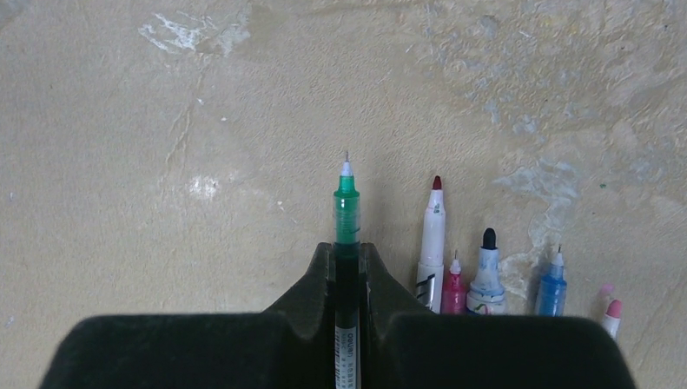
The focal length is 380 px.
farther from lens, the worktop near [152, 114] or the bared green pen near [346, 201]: The worktop.
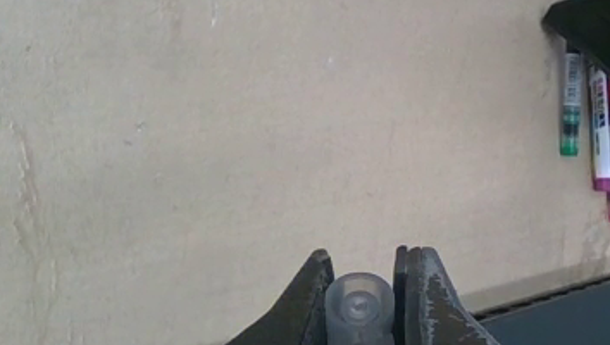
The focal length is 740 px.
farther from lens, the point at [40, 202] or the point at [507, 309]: The point at [507, 309].
